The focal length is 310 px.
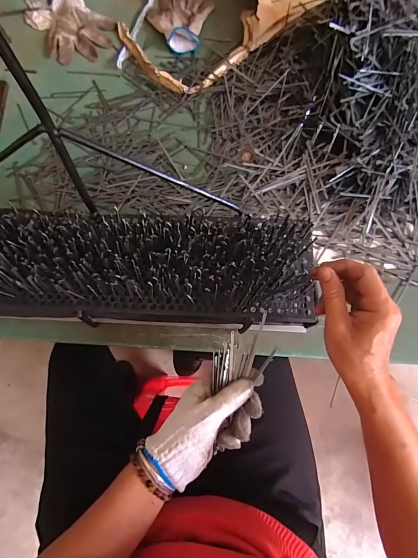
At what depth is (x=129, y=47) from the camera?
2.137ft

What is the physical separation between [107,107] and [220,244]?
430mm

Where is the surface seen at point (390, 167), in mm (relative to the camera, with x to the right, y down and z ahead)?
(282, -173, 488)

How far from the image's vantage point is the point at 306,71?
0.585 metres

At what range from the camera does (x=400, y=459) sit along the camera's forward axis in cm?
28.9

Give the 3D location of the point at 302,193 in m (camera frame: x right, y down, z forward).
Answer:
(0.163, -0.151, 0.547)

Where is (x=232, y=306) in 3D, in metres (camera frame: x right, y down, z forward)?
(0.031, 0.036, 0.406)

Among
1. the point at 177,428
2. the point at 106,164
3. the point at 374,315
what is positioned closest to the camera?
the point at 374,315

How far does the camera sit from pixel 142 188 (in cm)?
54.8

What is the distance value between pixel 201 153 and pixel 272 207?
172 millimetres

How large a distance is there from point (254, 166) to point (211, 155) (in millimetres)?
84

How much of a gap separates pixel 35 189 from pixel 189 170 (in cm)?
27.8

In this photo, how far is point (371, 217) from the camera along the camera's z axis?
52.1cm

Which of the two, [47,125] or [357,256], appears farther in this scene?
[357,256]

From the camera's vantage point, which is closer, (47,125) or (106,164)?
(47,125)

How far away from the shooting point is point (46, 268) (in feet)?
1.227

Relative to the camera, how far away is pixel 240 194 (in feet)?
1.783

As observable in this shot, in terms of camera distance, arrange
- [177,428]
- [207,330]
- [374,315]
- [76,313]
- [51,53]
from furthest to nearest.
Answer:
[51,53] > [207,330] > [76,313] > [177,428] > [374,315]

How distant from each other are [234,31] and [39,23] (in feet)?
1.414

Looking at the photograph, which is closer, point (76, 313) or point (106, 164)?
point (76, 313)

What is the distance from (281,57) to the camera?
0.644 meters

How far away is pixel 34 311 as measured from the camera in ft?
1.357

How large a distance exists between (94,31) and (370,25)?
54.7 cm
